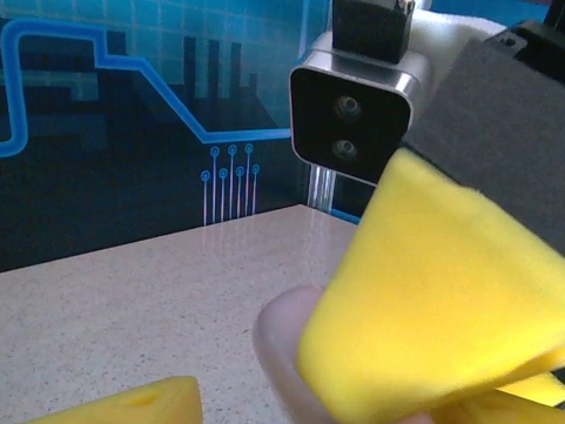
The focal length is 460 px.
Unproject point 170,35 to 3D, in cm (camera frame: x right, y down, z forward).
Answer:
(-15.5, -24.6, 66.0)

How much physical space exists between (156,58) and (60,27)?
12.9 centimetres

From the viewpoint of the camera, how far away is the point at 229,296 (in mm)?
563

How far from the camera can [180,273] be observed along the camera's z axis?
0.613 meters

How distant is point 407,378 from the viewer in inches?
2.32

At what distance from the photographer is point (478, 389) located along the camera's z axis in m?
0.061

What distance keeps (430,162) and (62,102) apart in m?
0.606

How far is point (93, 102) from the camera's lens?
0.609 m

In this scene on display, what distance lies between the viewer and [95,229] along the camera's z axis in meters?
0.652

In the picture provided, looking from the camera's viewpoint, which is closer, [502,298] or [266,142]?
[502,298]

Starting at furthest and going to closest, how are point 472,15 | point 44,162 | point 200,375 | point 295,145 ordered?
point 472,15 > point 44,162 > point 200,375 > point 295,145

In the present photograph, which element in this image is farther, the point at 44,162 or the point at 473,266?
the point at 44,162

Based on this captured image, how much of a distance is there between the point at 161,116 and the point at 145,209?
0.139m

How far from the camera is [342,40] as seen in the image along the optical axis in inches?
5.51

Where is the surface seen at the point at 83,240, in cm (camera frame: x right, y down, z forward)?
(-27.3, 3.9, 64.3)

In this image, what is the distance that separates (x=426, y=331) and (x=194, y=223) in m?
0.732

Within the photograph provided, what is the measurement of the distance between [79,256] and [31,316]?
0.155m

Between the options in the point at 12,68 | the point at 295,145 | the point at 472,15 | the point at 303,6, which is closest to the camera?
the point at 295,145

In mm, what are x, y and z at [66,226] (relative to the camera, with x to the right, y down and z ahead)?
(-286, 19, 622)

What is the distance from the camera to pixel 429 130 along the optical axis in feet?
0.231

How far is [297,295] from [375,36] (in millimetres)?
86

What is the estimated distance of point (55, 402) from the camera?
0.374 m

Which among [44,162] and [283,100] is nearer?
[44,162]
